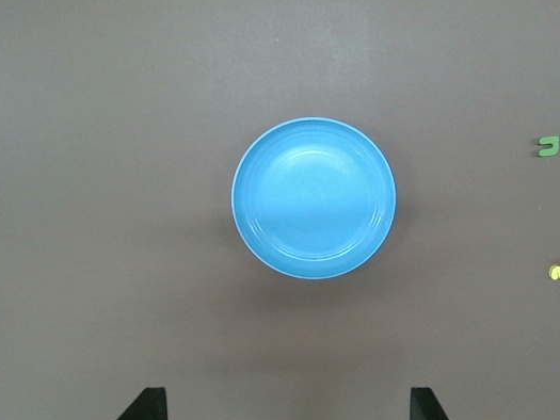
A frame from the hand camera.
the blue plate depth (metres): 0.512
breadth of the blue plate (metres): 0.196
